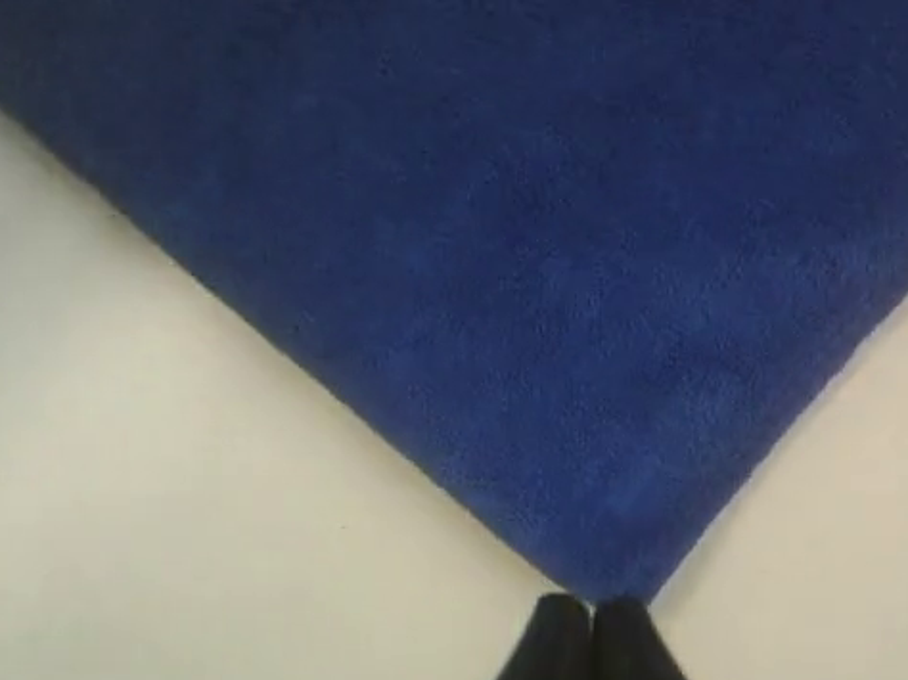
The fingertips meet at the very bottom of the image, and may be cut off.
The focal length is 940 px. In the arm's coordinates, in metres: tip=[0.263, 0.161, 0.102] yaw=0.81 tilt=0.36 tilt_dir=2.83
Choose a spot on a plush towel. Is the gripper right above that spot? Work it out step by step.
Plush towel: at (575, 240)
Spot straight below the gripper: (644, 545)
Error right in the picture ≈ -0.017 m
Error up in the picture ≈ 0.070 m
Picture right, in the arm's axes = (cos(yaw), sin(yaw)) = (cos(0.81), sin(0.81)) = (0.689, 0.724)
Picture up, in the arm's axes = (-sin(yaw), cos(yaw)) = (-0.724, 0.689)
Move = error right × picture right + error up × picture up = -0.017 × (0.689, 0.724) + 0.070 × (-0.724, 0.689) = (-0.062, 0.036) m
New position = tip + move = (0.263, 0.161) + (-0.062, 0.036) = (0.201, 0.197) m
Length of the move = √((-0.062)² + 0.036²) = 0.072 m
Lined up (within 0.02 m)? 0.072 ≥ 0.02, so no
